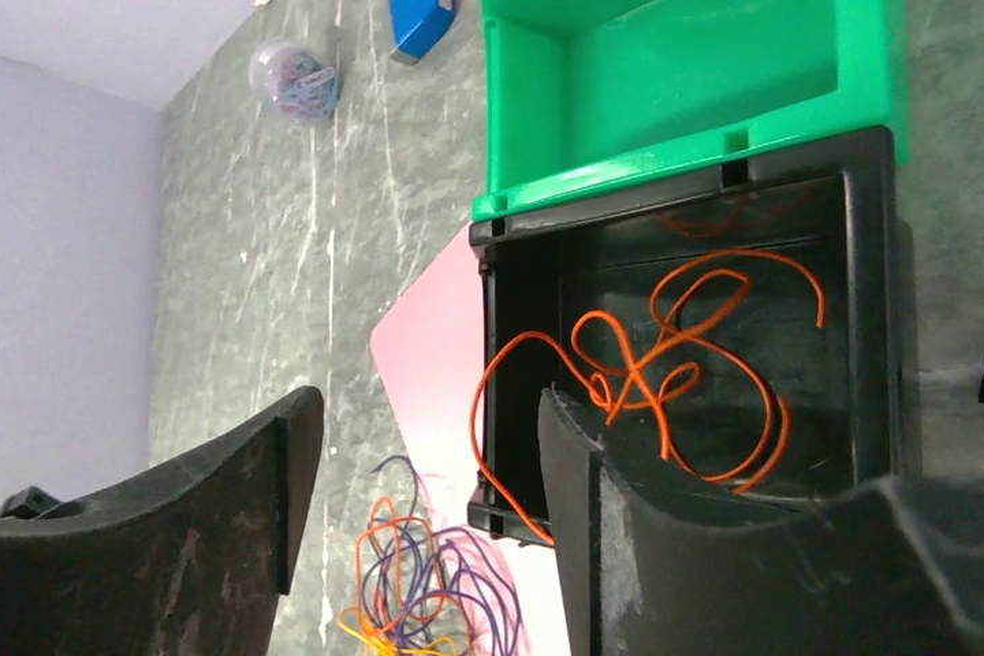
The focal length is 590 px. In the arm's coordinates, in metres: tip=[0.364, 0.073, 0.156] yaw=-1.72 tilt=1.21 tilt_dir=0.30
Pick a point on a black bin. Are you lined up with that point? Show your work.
Black bin: at (868, 315)
Where the gripper would land if lowered straight down: (702, 401)
Gap right in the picture ~ 0.078 m
Gap up in the picture ~ 0.020 m
Picture right, in the arm's axes = (cos(yaw), sin(yaw)) = (cos(-1.72), sin(-1.72)) = (-0.149, -0.989)
Picture up, in the arm's axes = (-sin(yaw), cos(yaw)) = (0.989, -0.149)
Move = gap right * picture right + gap up * picture up = 0.078 * (-0.149, -0.989) + 0.020 * (0.989, -0.149) = (0.008, -0.080) m
Target = tip + move = (0.364, 0.073) + (0.008, -0.080) = (0.372, -0.007) m
Length of the move = sqrt(0.008**2 + (-0.080)**2) = 0.080 m
Lined up (within 0.02 m)? 0.080 >= 0.02, so no
